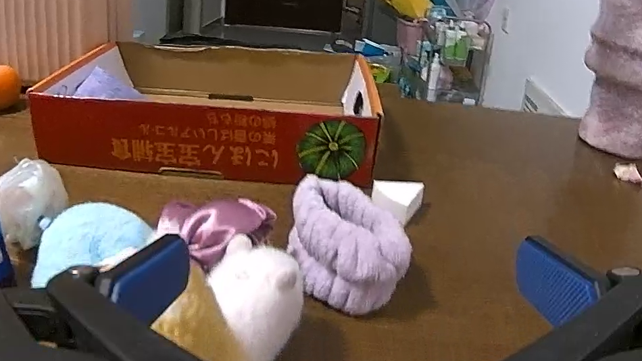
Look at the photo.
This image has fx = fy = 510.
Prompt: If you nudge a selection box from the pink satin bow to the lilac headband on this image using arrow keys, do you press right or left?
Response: right

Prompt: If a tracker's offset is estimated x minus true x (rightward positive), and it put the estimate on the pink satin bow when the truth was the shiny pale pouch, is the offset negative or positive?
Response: positive

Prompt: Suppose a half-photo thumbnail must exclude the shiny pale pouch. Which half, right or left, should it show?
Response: right

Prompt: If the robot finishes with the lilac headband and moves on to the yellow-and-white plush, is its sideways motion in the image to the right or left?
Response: left

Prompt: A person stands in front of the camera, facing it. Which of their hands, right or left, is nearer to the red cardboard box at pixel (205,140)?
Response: right

